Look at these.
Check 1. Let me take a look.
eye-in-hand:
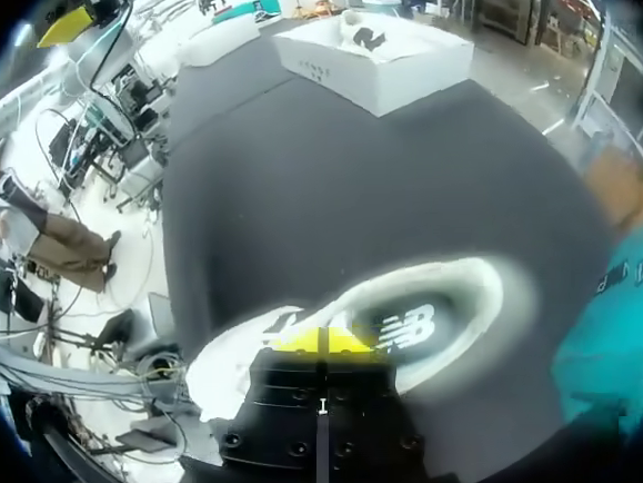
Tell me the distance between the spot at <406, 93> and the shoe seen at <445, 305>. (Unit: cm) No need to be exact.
33 centimeters

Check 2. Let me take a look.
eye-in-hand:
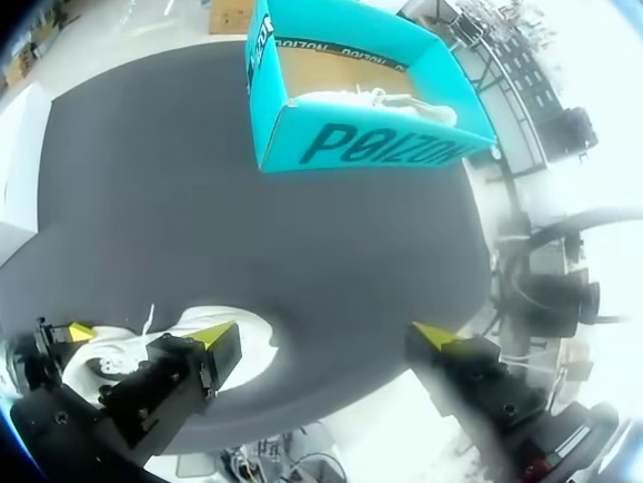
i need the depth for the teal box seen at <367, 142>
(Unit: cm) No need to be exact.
28 centimeters

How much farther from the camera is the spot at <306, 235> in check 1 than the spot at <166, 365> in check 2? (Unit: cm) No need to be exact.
22 centimeters

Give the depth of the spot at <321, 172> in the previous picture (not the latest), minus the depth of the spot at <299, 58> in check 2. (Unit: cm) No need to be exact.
-5 centimeters

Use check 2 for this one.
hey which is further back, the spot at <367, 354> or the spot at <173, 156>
the spot at <367, 354>

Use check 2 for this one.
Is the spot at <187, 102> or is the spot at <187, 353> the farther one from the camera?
the spot at <187, 102>

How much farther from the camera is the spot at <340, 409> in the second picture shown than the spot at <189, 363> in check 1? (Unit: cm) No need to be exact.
8 centimeters

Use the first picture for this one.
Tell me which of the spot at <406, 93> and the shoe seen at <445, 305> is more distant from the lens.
the spot at <406, 93>

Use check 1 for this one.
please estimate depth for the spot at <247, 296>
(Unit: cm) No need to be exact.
26 centimeters

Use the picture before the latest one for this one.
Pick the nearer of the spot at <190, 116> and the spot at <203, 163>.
the spot at <203, 163>

